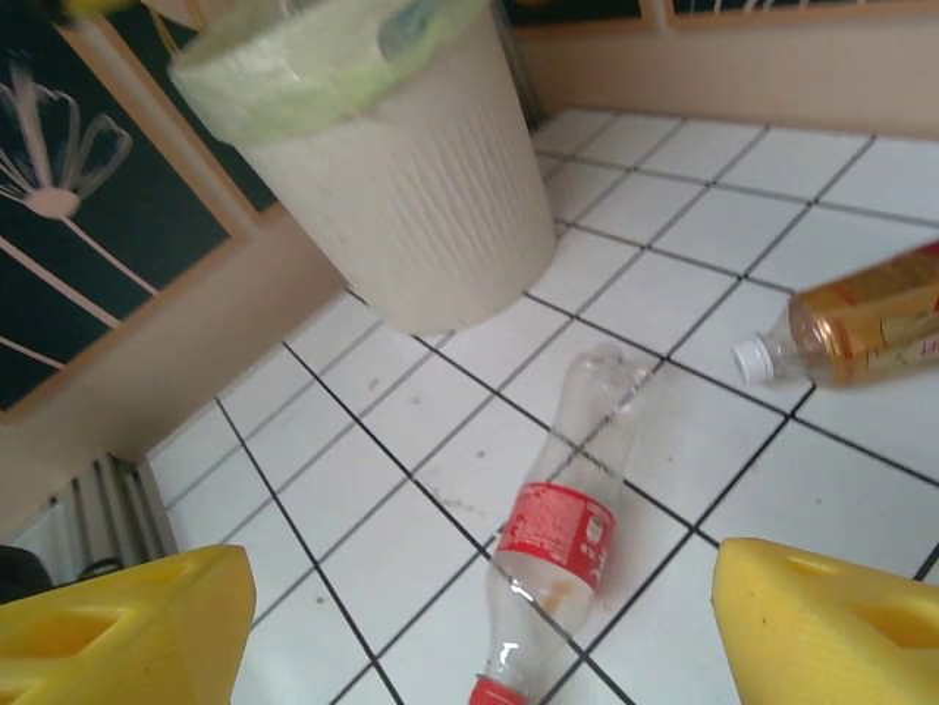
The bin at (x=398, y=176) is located 40 centimeters from the end effector's fingertips.
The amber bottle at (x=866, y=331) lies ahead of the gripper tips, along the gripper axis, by 24 centimeters.
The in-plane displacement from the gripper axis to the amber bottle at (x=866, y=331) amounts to 23 centimeters to the right and 6 centimeters down.
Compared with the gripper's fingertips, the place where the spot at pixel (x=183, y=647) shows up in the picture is lower.
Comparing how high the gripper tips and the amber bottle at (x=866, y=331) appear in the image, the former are lower.
